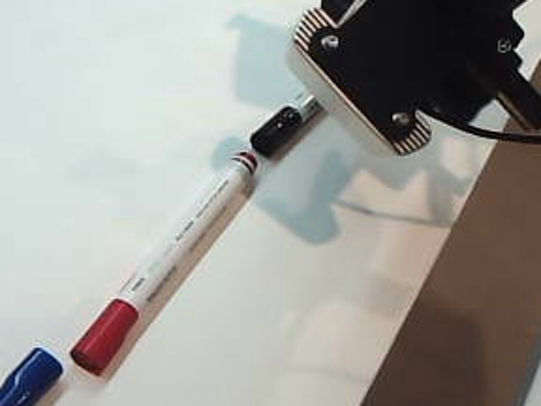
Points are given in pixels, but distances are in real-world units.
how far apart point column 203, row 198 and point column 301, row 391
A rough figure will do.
0.11 m

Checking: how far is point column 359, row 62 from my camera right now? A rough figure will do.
0.36 m

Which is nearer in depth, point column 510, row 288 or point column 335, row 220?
point column 335, row 220

